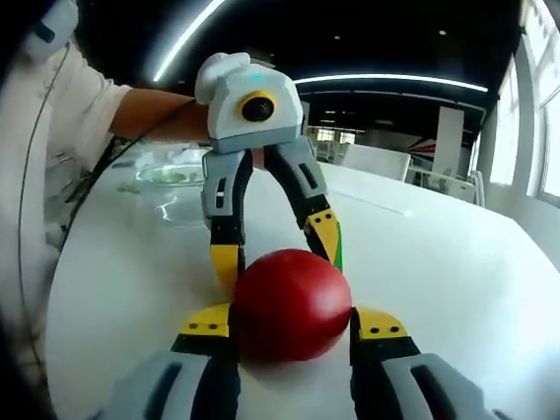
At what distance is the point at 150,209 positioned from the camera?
30.5cm

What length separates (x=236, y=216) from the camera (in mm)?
153

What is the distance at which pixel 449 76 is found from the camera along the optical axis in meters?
2.138

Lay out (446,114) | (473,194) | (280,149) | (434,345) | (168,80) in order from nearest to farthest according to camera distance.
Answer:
(434,345) < (280,149) < (473,194) < (446,114) < (168,80)

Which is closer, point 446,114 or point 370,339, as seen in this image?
point 370,339

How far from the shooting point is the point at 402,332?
67 millimetres

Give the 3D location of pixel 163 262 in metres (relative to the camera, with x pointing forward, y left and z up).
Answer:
(0.180, 0.117, -0.052)

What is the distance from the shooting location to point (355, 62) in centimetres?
298.6

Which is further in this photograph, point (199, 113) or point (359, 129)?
point (359, 129)

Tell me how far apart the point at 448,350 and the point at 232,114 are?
9.34 inches

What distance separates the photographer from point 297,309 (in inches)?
3.48

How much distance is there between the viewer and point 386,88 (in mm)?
3846

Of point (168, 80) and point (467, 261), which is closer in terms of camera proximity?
point (467, 261)

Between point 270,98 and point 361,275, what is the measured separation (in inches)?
7.01

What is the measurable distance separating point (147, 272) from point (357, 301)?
7.46 inches

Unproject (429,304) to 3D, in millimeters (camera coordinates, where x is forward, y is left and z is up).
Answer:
(140, -133, -87)

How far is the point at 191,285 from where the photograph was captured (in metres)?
0.158

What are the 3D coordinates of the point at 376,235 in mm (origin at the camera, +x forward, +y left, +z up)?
(286, -142, -38)

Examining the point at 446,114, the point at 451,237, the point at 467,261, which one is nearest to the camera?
the point at 467,261

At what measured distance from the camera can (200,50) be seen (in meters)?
3.037

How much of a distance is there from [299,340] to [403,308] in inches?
4.41

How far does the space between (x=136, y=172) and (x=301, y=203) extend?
69.5 cm

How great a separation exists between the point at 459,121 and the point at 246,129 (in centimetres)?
568.7
